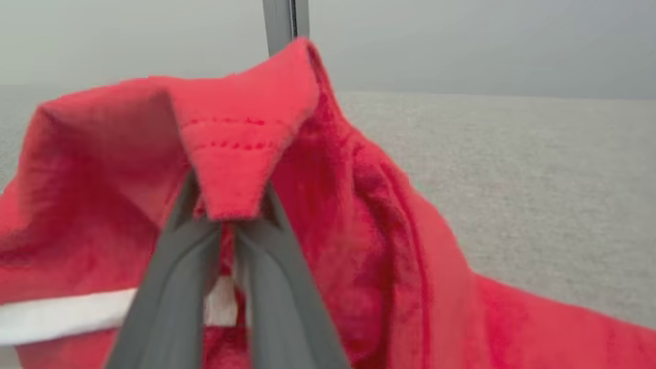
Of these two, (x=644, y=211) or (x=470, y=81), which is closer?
(x=644, y=211)

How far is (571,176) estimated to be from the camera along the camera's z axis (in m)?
0.262

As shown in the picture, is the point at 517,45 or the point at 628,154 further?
the point at 517,45

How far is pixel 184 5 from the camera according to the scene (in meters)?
0.614

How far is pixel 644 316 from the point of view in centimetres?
19.3

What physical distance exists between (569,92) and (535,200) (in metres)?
0.435

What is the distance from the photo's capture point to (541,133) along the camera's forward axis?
300mm

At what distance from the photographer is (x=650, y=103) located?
340 mm

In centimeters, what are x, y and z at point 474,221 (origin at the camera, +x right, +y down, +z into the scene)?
(6.7, 1.6, 23.1)

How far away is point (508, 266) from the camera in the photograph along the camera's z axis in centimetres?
21.0

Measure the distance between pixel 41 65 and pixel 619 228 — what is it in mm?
864

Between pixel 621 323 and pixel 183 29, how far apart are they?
24.82 inches

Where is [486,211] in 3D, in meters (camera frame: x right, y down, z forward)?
(0.075, 0.012, 0.237)

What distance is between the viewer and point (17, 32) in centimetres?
68.8

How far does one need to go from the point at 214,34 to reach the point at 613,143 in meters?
0.523

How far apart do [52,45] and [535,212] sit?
0.787m

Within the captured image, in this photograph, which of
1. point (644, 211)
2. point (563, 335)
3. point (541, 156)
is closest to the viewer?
point (563, 335)

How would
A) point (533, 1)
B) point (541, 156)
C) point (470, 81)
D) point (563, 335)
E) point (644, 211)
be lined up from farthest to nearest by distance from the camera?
1. point (470, 81)
2. point (533, 1)
3. point (541, 156)
4. point (644, 211)
5. point (563, 335)

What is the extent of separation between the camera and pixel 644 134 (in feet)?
0.986

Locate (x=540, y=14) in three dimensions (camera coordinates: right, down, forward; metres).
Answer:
(0.245, -0.200, 0.557)

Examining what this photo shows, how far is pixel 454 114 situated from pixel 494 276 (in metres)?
0.147

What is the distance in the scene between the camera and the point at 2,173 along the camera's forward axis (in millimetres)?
266
